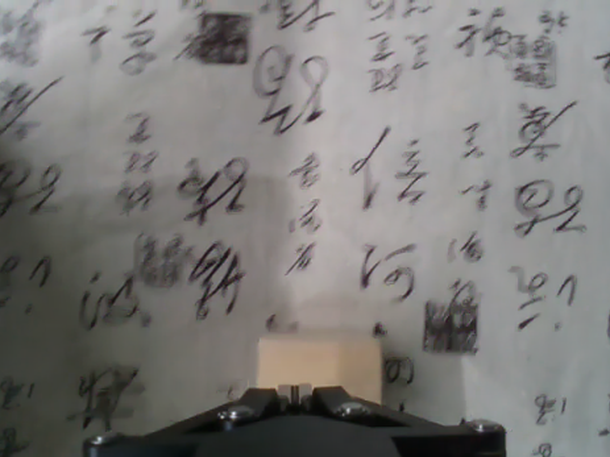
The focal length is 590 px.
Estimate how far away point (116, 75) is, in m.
0.34
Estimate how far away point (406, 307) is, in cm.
34.1
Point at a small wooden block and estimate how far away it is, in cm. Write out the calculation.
Location: (323, 360)
Edges: (259, 354), (382, 370)
Size in pixels = √((382 - 259)² + (370 - 354)²) = 124 px
Actual size ≈ 5.9 cm
Distance = focal length × actual size / size in pixels = 590 × 5.9 / 124 = 28.1 cm
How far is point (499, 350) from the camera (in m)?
0.34
